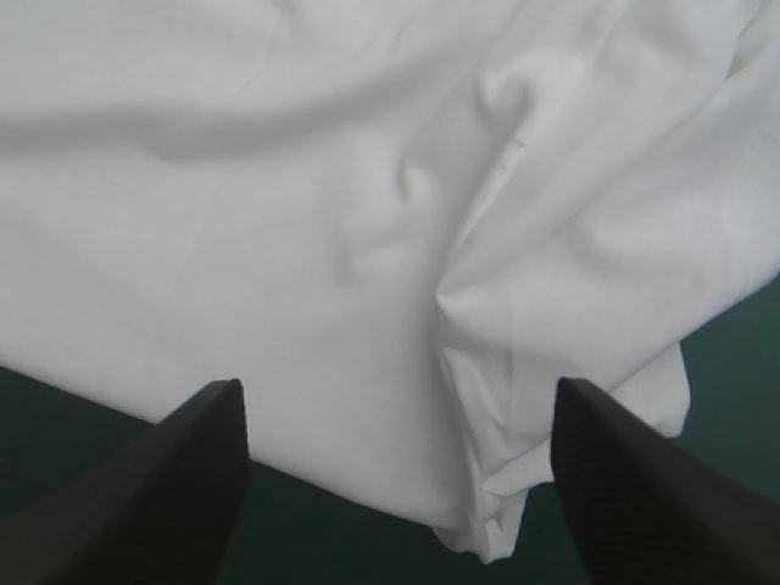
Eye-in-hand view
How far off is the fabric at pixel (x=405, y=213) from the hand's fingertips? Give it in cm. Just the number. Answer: 10.1
